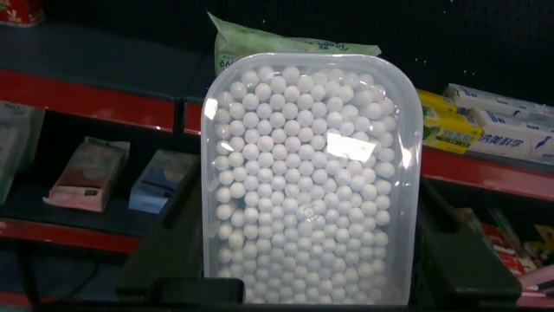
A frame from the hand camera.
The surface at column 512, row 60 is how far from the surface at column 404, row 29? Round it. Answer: 25 centimeters
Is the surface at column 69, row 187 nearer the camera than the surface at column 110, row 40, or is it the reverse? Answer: the surface at column 110, row 40
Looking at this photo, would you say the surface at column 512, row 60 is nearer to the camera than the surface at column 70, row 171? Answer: yes
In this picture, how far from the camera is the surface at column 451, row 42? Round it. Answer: 57 centimeters
